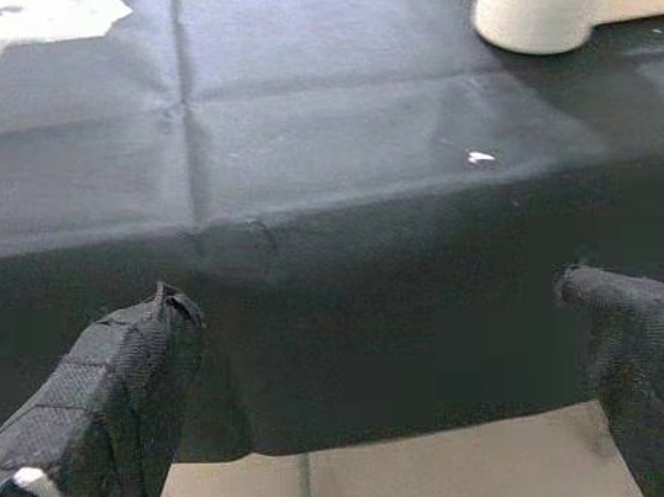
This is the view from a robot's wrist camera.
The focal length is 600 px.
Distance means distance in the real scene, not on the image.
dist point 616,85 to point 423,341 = 135 millimeters.
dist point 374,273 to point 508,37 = 135 millimeters.
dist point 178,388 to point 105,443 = 23 millimeters.
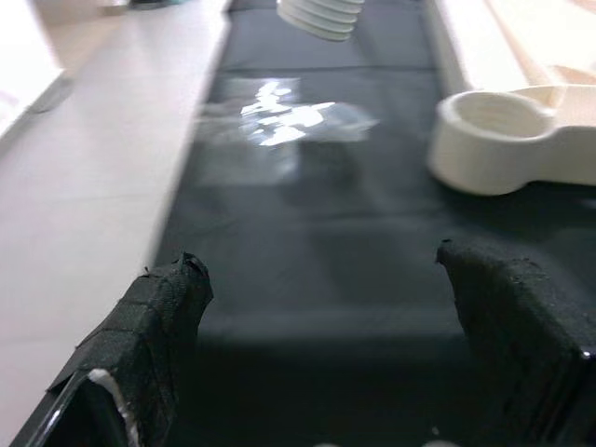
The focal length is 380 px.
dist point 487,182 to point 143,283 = 194 millimeters.
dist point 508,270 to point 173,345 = 68 millimeters.
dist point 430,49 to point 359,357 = 358 millimeters.
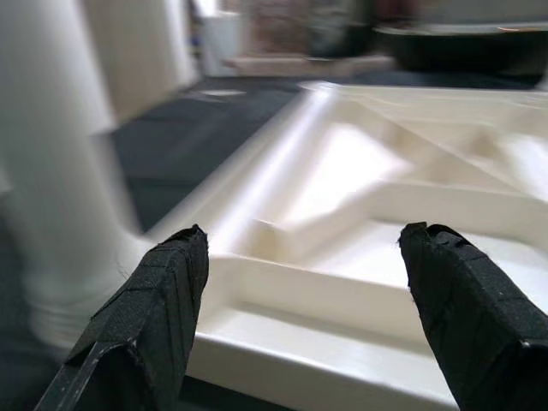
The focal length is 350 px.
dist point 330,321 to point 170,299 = 111 millimeters.
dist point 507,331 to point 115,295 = 75 millimeters.
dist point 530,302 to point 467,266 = 13 millimeters.
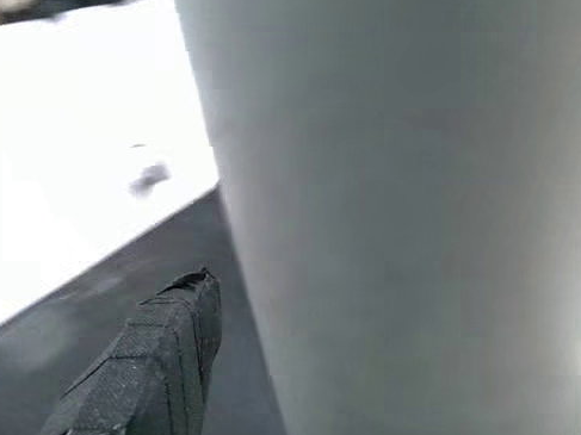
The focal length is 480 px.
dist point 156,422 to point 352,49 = 54 millimeters.
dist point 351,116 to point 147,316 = 50 millimeters.
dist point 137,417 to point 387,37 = 54 millimeters.
